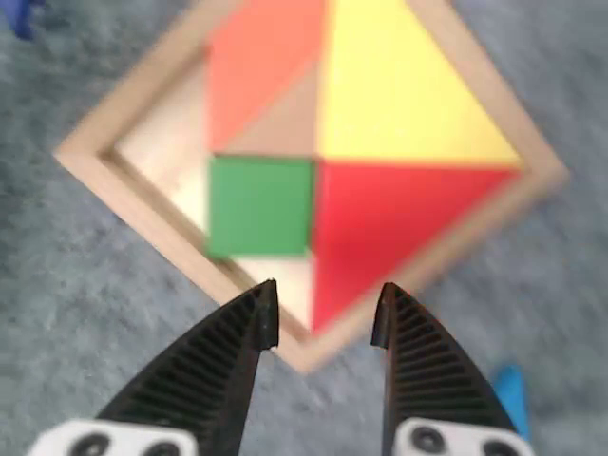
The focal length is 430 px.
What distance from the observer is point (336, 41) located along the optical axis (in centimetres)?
13.6

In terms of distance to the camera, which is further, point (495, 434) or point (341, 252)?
point (341, 252)

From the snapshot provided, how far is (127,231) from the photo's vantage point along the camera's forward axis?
0.524ft

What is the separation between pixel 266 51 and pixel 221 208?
0.053 metres

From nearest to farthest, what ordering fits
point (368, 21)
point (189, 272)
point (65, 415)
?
point (368, 21) → point (189, 272) → point (65, 415)

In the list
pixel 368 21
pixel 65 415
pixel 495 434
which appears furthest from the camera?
pixel 65 415

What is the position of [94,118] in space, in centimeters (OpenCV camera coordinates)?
(-6.7, -3.4, 14.1)

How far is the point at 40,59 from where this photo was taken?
14.2 centimetres

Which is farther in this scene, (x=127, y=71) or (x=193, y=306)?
(x=193, y=306)

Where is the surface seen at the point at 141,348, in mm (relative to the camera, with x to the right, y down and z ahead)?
(-64, 50, 174)

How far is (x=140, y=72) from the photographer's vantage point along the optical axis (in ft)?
0.452

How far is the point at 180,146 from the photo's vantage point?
0.490 feet

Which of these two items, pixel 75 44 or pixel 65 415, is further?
pixel 65 415

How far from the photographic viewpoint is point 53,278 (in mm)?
165

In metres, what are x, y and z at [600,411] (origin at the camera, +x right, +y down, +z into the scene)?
(0.133, 0.084, 0.189)

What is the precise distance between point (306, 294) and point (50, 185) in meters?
0.101

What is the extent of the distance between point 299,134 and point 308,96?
0.041 feet

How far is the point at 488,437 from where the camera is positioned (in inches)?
2.91

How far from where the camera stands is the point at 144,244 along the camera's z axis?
0.161 meters

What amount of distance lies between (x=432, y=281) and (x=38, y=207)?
15.0 centimetres

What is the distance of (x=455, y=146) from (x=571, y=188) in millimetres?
51

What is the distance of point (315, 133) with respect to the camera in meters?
0.144
